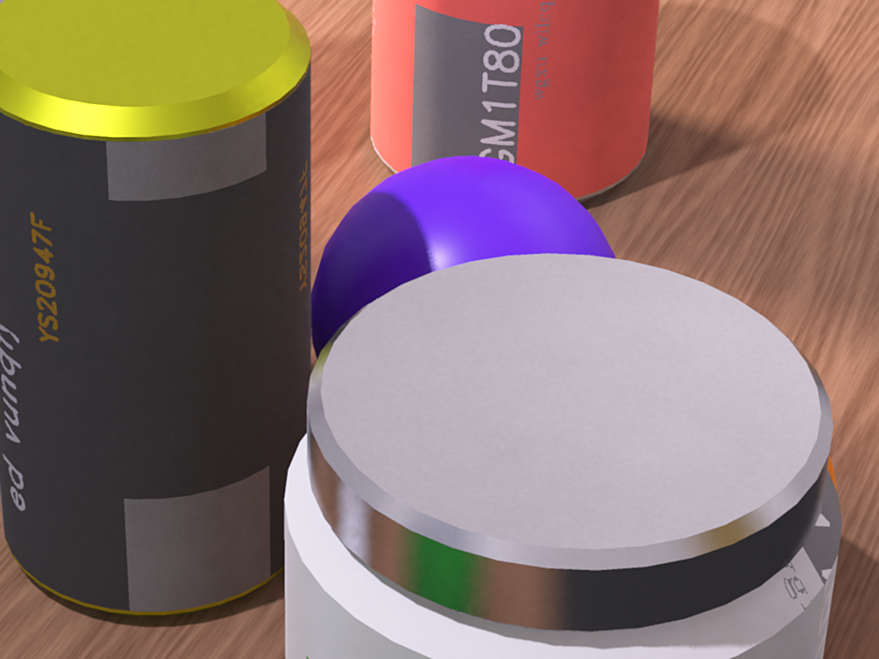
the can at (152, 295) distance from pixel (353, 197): 19.3 cm
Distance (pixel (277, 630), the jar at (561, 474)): 18.7 cm
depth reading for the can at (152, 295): 49.9 cm
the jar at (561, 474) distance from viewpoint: 37.2 cm
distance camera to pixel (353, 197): 68.7 cm
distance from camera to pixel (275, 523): 54.7 cm
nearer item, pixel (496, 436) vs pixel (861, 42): Pixel (496, 436)
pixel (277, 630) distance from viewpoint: 54.7 cm
